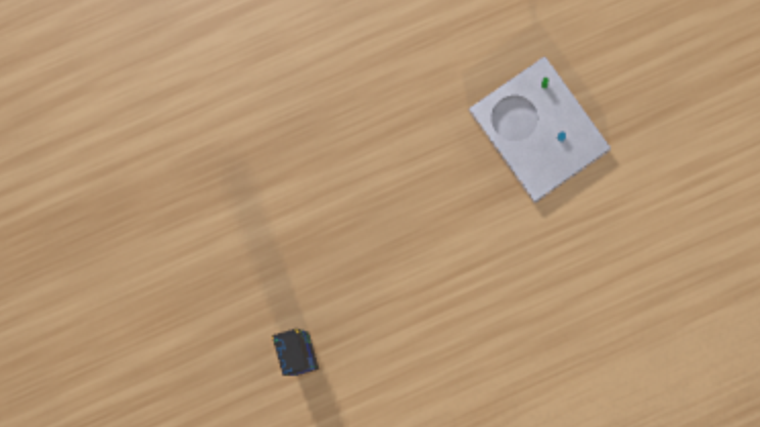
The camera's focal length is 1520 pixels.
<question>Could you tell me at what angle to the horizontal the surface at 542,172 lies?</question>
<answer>0°</answer>
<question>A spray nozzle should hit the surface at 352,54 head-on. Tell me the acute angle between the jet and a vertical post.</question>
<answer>0°</answer>
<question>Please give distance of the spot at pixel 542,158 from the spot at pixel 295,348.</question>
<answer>8 inches</answer>
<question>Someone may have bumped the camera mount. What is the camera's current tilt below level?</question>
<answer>82°</answer>
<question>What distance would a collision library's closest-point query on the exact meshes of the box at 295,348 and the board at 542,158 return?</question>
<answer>7 inches</answer>
